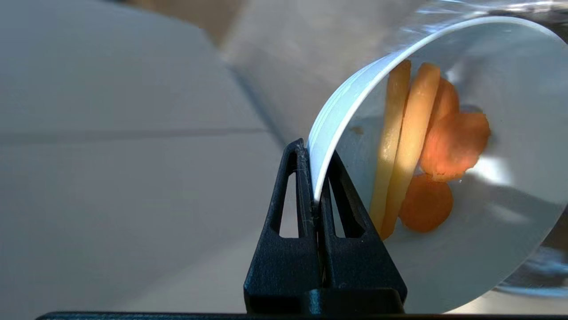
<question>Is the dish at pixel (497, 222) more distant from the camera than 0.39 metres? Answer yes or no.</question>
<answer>no</answer>
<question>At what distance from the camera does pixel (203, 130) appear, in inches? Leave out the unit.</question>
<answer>20.6</answer>
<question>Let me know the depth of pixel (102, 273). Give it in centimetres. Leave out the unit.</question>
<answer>29.1</answer>
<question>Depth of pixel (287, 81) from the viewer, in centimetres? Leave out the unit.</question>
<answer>65.7</answer>
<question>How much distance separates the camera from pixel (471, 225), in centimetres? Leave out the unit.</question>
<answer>19.2</answer>
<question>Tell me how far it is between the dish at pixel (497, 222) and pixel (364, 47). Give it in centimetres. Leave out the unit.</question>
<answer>43.3</answer>
